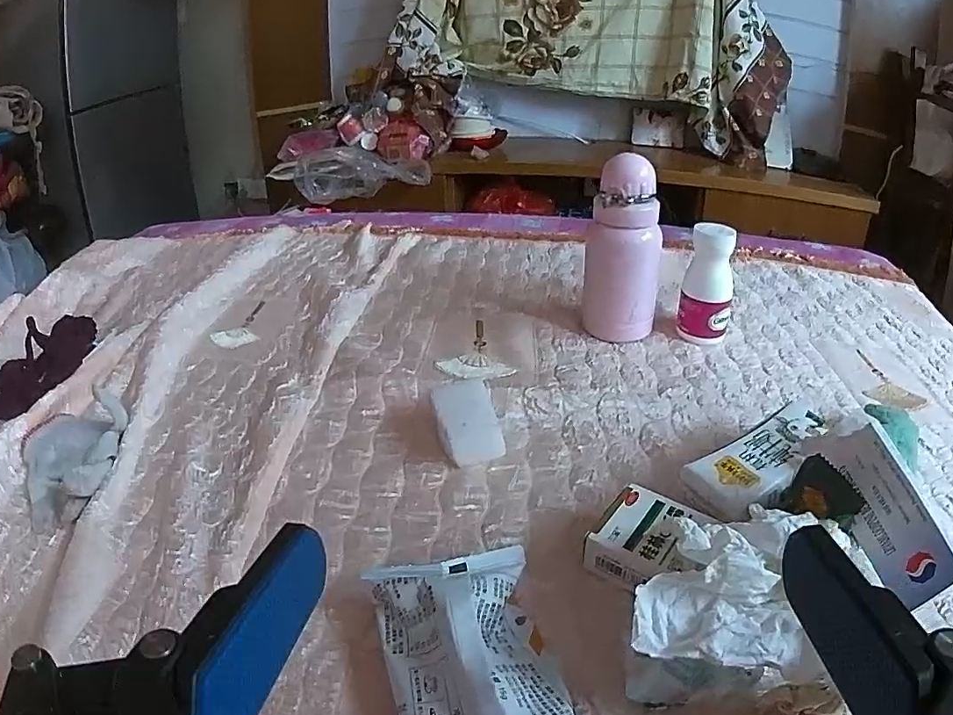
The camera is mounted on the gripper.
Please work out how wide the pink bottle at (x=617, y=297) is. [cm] 6.7 cm
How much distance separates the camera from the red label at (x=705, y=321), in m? 0.484 m
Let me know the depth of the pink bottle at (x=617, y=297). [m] 0.474 m
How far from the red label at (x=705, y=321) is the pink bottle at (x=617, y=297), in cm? 8.7 cm
